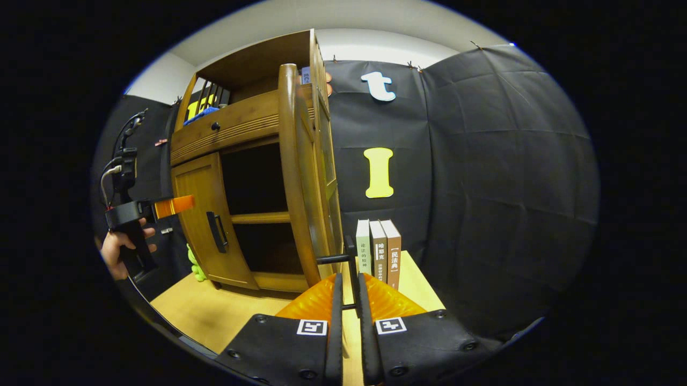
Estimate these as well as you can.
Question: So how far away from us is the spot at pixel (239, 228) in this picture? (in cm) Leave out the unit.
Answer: 44.1

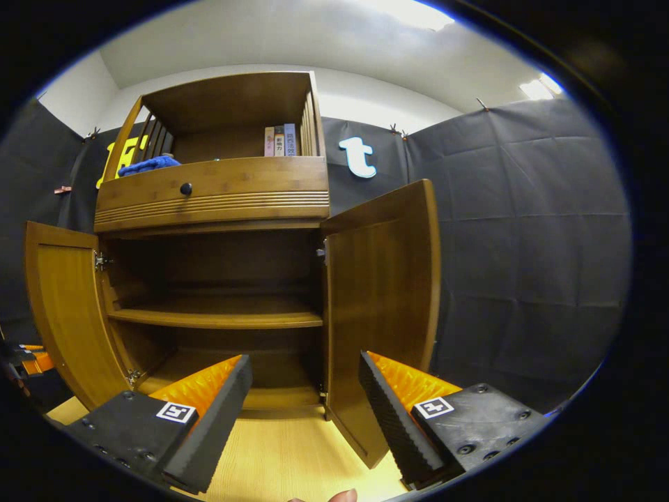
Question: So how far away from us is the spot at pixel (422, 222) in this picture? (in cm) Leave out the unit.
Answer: 18.3

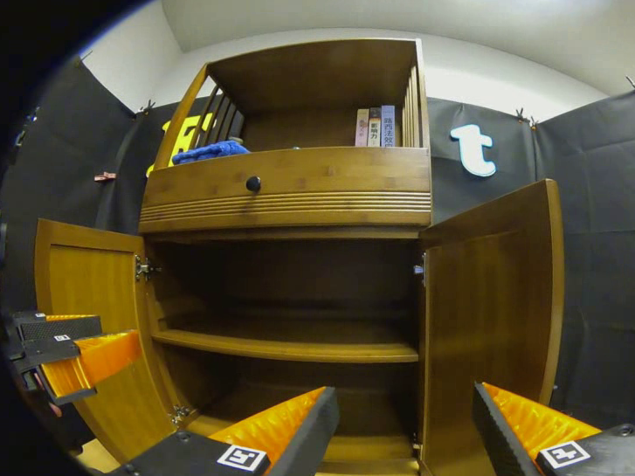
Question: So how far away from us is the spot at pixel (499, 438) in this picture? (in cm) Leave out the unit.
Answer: 6.4

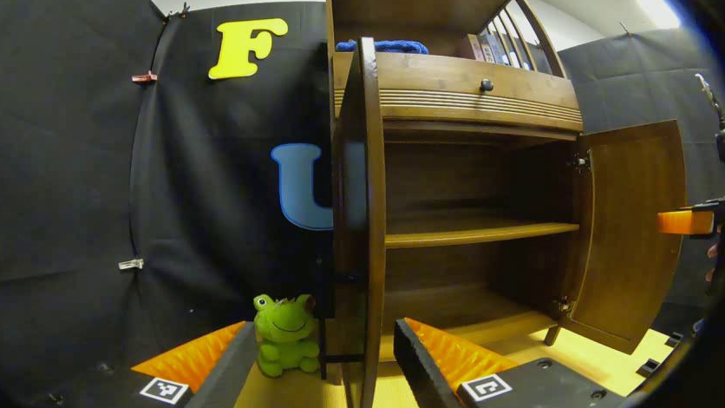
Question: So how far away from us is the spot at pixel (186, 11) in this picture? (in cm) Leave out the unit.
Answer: 14.3

